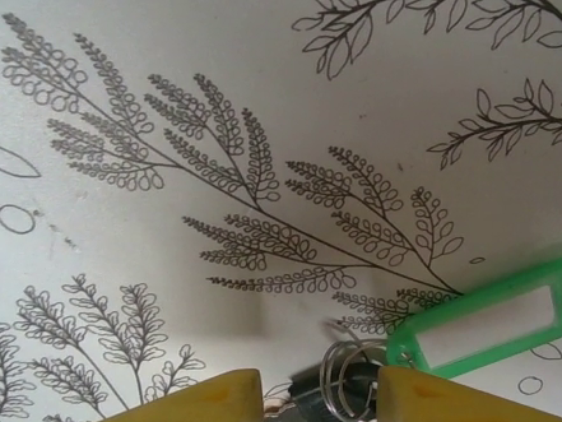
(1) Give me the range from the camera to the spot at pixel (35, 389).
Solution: The camera is 0.111 m from the spot at pixel (35, 389).
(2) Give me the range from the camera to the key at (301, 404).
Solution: The camera is 0.112 m from the key at (301, 404).
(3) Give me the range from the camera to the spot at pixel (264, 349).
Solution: The camera is 0.108 m from the spot at pixel (264, 349).
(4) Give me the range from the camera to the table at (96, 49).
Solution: The camera is 0.079 m from the table at (96, 49).
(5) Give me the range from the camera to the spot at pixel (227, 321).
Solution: The camera is 0.104 m from the spot at pixel (227, 321).
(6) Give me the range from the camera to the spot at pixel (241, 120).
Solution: The camera is 0.085 m from the spot at pixel (241, 120).
